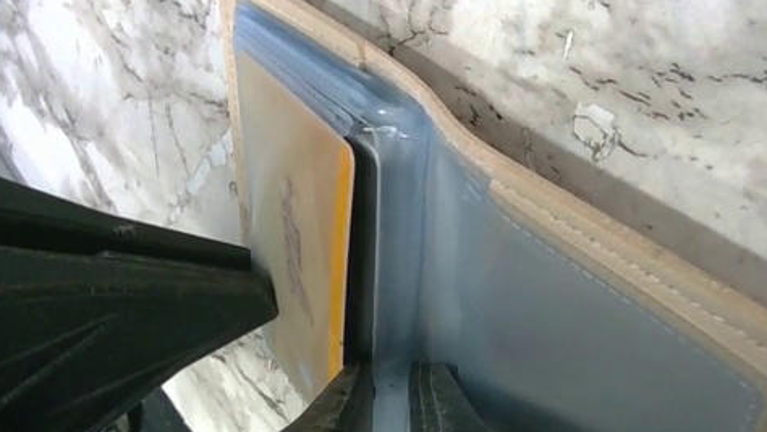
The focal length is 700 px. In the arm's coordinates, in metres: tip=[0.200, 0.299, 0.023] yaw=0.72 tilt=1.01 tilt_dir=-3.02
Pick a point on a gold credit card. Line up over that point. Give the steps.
Gold credit card: at (292, 154)
Going straight down, the gripper lands at: (400, 371)
Gap right in the image ≈ -0.034 m
Gap up in the image ≈ 0.042 m
Image right, in the arm's axes = (cos(yaw), sin(yaw)) = (cos(0.72), sin(0.72)) = (0.752, 0.659)
Image up, in the arm's axes = (-sin(yaw), cos(yaw)) = (-0.659, 0.752)
Move = gap right × image right + gap up × image up = -0.034 × (0.752, 0.659) + 0.042 × (-0.659, 0.752) = (-0.053, 0.009) m
New position = tip + move = (0.200, 0.299) + (-0.053, 0.009) = (0.147, 0.308) m
Length of the move = √((-0.053)² + 0.009²) = 0.054 m
Lined up to begin with (within 0.02 m)? 0.054 ≥ 0.02, so no
